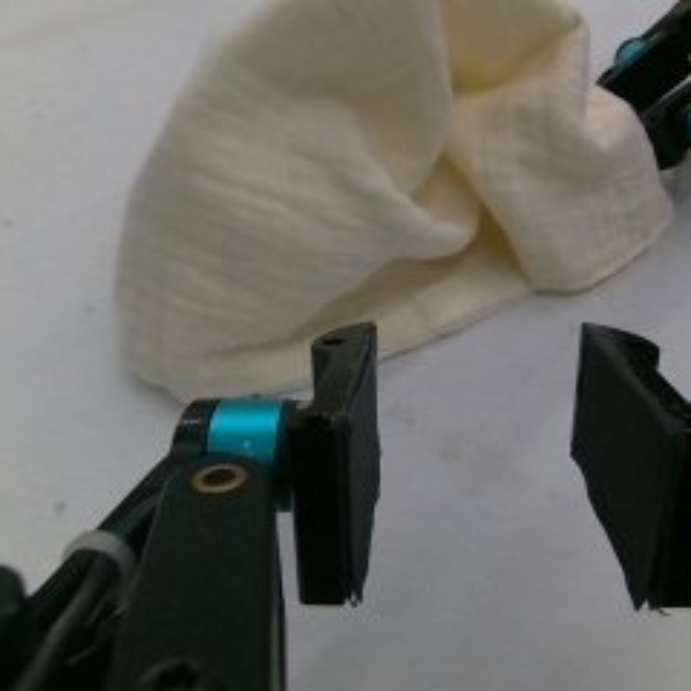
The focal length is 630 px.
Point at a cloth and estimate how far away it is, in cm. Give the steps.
Pixel: (398, 177)
Endpoints: (123, 253), (593, 86)
Apparent span = √((593 − 123)² + (253 − 86)²) = 499 px
Actual span ≈ 14.3 cm
Depth = focal length × actual span / apparent span = 630 × 14.3 / 499 = 18.1 cm
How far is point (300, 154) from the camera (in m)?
0.155
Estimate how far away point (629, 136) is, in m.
0.203
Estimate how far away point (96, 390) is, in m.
0.173
